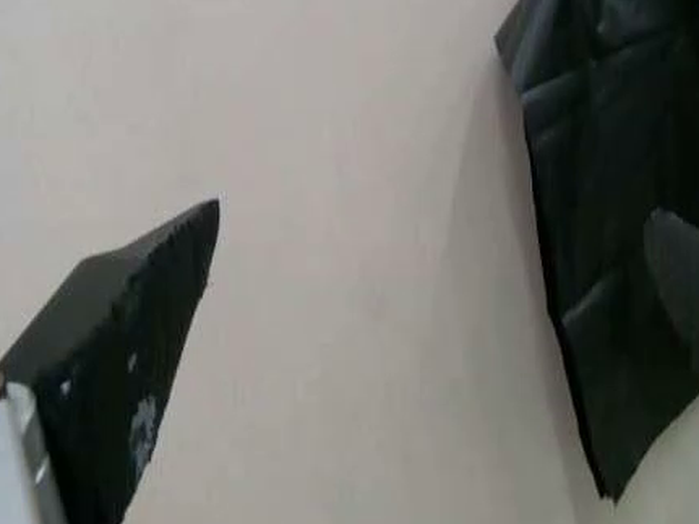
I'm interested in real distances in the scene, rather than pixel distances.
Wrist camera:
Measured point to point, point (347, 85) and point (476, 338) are 18.5 centimetres apart.
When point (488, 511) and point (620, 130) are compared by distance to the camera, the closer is point (620, 130).
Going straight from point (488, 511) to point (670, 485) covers 17.4 centimetres.
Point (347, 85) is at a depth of 40.7 centimetres.
